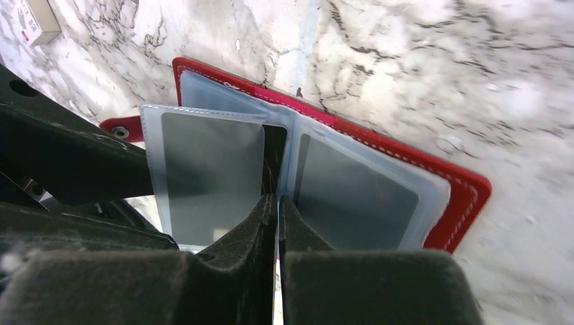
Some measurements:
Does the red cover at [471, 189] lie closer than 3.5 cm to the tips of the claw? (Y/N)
N

